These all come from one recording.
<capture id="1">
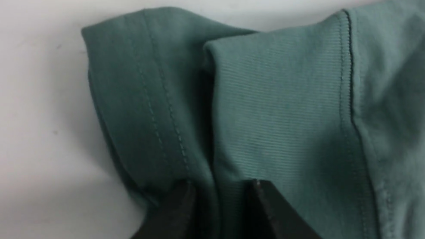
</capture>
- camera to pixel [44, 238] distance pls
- 4.4 in.
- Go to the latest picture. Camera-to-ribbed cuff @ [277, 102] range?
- 4.8 in.
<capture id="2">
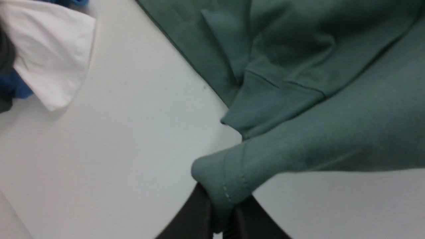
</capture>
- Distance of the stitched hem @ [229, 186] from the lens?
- 4.0 in.
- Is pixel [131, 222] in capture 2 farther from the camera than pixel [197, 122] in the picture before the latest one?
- Yes.
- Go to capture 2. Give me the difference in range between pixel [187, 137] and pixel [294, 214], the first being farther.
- 1.7 in.
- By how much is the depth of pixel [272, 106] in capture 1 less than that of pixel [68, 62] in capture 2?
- 10.0 in.
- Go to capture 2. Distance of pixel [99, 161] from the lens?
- 15.4 in.
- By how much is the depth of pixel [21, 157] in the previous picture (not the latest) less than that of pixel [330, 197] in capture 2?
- 5.9 in.
